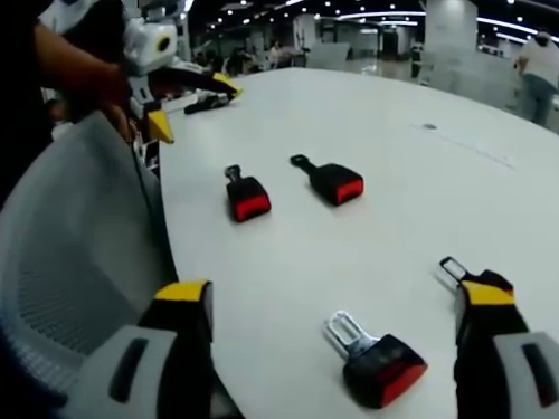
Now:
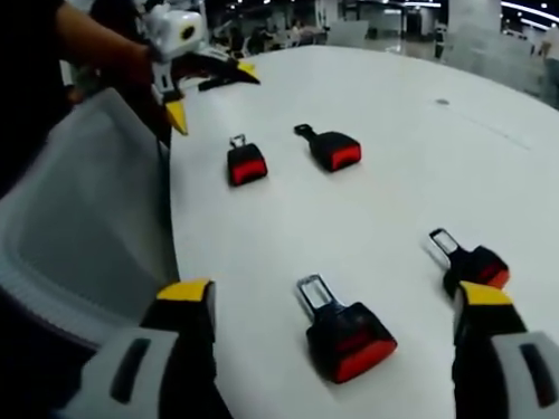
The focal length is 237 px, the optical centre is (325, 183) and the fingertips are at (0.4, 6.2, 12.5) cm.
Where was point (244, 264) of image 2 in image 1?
[264, 306]
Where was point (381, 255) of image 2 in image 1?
[397, 286]
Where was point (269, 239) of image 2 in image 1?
[286, 279]
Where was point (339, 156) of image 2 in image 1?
[343, 191]
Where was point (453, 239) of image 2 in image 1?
[461, 266]
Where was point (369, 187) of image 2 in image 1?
[373, 219]
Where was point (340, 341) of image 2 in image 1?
[378, 372]
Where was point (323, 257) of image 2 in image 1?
[343, 294]
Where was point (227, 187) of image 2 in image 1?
[231, 223]
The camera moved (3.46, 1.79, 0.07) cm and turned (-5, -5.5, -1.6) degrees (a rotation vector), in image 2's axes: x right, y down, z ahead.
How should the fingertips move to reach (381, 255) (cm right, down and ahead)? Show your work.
Same point in image 1: (397, 286)
Lens distortion: too large to triangulate
Estimated depth ~ 20.3 cm
Right of the camera ~ 5.1 cm
Down from the camera ~ 6.5 cm
From the fingertips = (right, down, depth) - fingertips = (5.1, 6.5, 20.3) - (0.4, 6.2, 12.5) = (4.7, 0.3, 7.8) cm
If I closed now, would that point be between the fingertips? no
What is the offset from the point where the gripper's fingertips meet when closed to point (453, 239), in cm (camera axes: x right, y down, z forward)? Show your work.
Same point in image 1: (461, 266)
Lens distortion: too large to triangulate
Estimated depth ~ 19.1 cm
Right of the camera ~ 11.8 cm
Down from the camera ~ 5.2 cm
From the fingertips = (right, down, depth) - fingertips = (11.8, 5.2, 19.1) - (0.4, 6.2, 12.5) = (11.4, -1.0, 6.6) cm
If I closed now, would that point be between the fingertips? no
